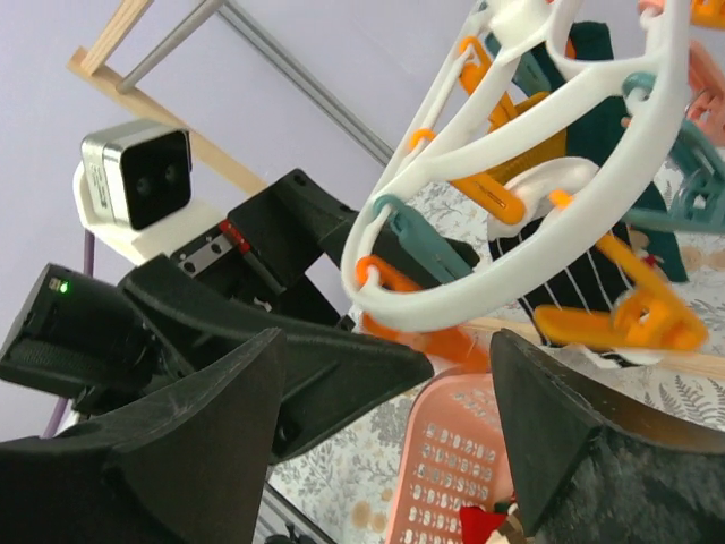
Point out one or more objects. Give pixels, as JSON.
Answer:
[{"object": "clipped striped sock", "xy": [574, 283]}]

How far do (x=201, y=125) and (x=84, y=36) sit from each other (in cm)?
20.1

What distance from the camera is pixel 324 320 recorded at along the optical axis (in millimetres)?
285

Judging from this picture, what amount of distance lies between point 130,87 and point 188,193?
1.021 ft

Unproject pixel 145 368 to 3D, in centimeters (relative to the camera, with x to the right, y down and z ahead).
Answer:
(-12.3, 5.5, 28.4)

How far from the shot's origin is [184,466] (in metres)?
0.077

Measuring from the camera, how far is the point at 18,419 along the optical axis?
741 mm

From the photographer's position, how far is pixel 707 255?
558 mm

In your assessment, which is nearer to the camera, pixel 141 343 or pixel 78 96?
pixel 141 343

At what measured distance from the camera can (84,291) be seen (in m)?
0.267

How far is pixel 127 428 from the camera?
7.5 centimetres

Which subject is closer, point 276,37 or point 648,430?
point 648,430

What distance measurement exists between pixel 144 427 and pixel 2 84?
82.8 cm

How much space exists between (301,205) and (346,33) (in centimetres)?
62.7

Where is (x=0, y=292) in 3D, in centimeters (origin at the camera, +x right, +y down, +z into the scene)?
(-51.2, 3.0, 71.9)

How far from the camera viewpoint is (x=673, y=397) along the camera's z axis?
0.513 meters

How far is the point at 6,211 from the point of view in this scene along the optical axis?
71.6 centimetres

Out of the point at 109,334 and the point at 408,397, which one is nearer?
the point at 109,334
